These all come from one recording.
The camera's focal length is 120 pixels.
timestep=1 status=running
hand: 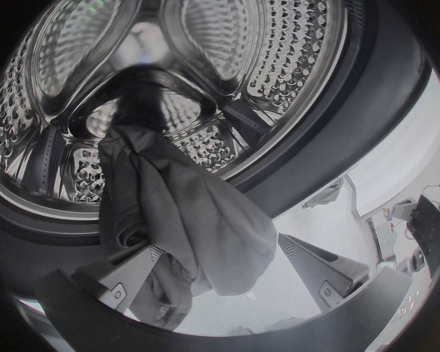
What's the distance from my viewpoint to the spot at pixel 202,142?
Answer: Approximately 318 mm
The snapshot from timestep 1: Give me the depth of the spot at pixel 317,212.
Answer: Approximately 732 mm
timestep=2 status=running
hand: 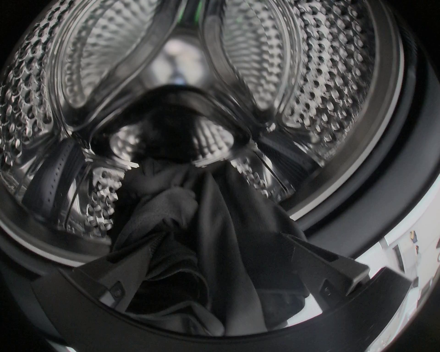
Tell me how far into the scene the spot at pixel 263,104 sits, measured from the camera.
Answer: Approximately 254 mm
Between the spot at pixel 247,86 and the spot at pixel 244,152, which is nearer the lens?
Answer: The spot at pixel 247,86
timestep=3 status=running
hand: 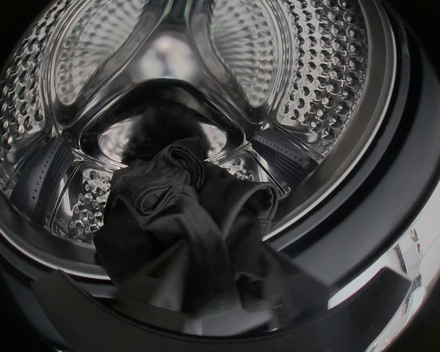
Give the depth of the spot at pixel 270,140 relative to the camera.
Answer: Approximately 229 mm
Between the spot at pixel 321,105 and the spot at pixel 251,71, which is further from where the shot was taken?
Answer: The spot at pixel 251,71
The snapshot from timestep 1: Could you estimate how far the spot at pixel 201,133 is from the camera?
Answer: Approximately 330 mm
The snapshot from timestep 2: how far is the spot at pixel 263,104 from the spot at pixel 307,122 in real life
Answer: Approximately 113 mm
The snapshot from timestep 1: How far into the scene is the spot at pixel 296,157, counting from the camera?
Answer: Approximately 127 mm
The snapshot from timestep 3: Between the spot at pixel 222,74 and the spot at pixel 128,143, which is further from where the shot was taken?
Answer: The spot at pixel 128,143
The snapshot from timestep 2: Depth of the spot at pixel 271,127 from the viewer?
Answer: Approximately 294 mm
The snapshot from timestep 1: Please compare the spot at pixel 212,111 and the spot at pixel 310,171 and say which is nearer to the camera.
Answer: The spot at pixel 310,171
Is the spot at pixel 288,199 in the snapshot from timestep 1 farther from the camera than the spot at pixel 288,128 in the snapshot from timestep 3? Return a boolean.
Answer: False
